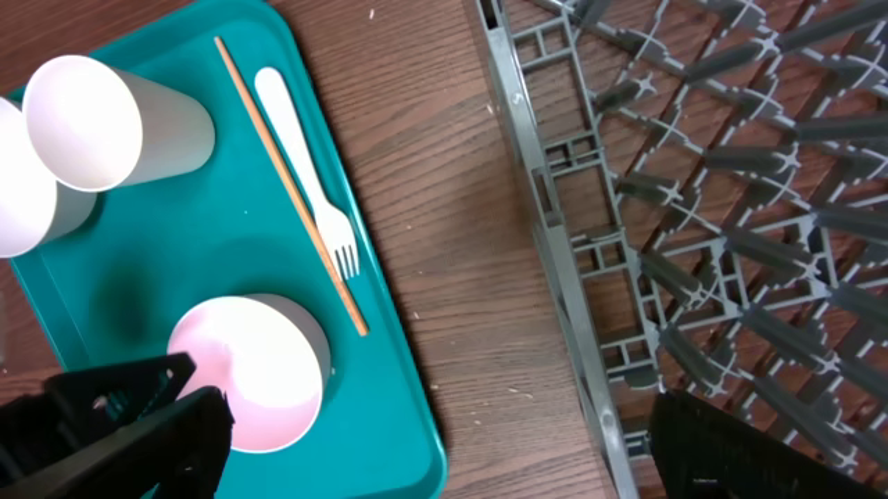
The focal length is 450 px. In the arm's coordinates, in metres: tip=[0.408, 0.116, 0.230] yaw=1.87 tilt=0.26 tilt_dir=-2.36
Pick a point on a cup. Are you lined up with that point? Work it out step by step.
Cup: pixel (121, 132)
Going straight down, the gripper lands at: (481, 231)
Gap right in the picture ~ -0.212 m
Gap up in the picture ~ 0.067 m
Picture right, in the arm's axes = (cos(yaw), sin(yaw)) = (cos(1.87), sin(1.87)) = (-0.295, 0.956)
Picture up, in the arm's axes = (-sin(yaw), cos(yaw)) = (-0.956, -0.295)
Move = gap right * picture right + gap up * picture up = -0.212 * (-0.295, 0.956) + 0.067 * (-0.956, -0.295) = (-0.002, -0.222) m
Target = tip + move = (0.408, 0.116) + (-0.002, -0.222) = (0.406, -0.106) m
Distance to move = sqrt((-0.002)**2 + (-0.222)**2) = 0.222 m
Lined up (within 0.02 m)? 0.222 >= 0.02, so no
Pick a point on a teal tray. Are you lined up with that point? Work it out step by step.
Teal tray: pixel (189, 237)
Going straight down, the gripper lands at: (481, 231)
Gap right in the picture ~ -0.230 m
Gap up in the picture ~ -0.011 m
Picture right, in the arm's axes = (cos(yaw), sin(yaw)) = (cos(1.87), sin(1.87)) = (-0.295, 0.956)
Picture up, in the arm's axes = (-sin(yaw), cos(yaw)) = (-0.956, -0.295)
Move = gap right * picture right + gap up * picture up = -0.230 * (-0.295, 0.956) + (-0.011) * (-0.956, -0.295) = (0.078, -0.217) m
Target = tip + move = (0.408, 0.116) + (0.078, -0.217) = (0.486, -0.101) m
Distance to move = sqrt(0.078**2 + (-0.217)**2) = 0.231 m
Lined up (within 0.02 m)? 0.231 >= 0.02, so no
